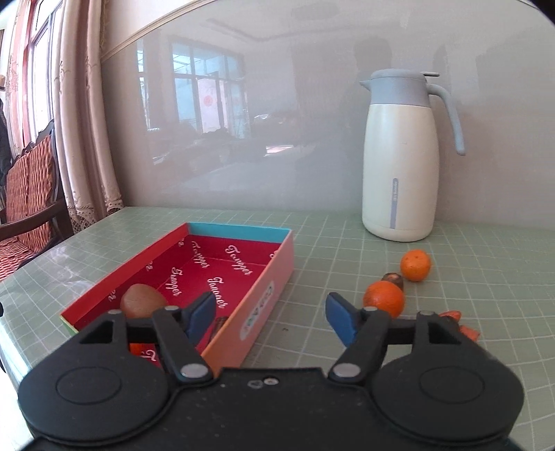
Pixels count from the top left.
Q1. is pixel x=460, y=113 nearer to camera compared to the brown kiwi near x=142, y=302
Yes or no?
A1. no

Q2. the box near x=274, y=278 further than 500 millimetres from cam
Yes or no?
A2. no

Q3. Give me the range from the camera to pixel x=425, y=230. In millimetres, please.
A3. 362 millimetres from the camera.

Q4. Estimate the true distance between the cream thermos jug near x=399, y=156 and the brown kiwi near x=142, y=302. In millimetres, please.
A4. Looks like 372 millimetres.

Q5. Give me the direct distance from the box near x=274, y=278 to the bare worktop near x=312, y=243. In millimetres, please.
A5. The distance is about 154 millimetres.

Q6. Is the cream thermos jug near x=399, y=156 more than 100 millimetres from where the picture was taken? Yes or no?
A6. yes

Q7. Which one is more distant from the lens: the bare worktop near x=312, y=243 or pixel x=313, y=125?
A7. That would be pixel x=313, y=125.

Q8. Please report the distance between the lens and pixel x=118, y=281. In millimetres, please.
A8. Somewhere near 262 millimetres.

